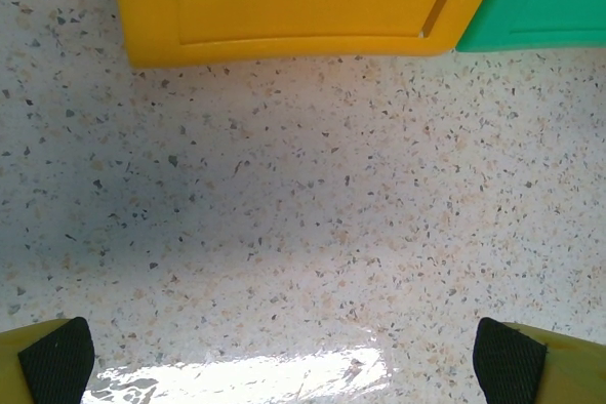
Prompt: How far ahead of the fingertips is the yellow bin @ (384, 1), measured along the gripper's pointing direction? (in cm) No need to be exact. Just the number.
Response: 8

Prompt: How far ahead of the fingertips is the green container @ (531, 10), measured along the gripper's pointing direction? (in cm) No need to be exact. Just the number.
Response: 10

Prompt: sideways and vertical correction to aim the gripper at the yellow bin? (in cm) No need to be exact.
Response: right by 3, then up by 7

Prompt: Left or right of the gripper: the green container @ (531, 10)?
Response: right

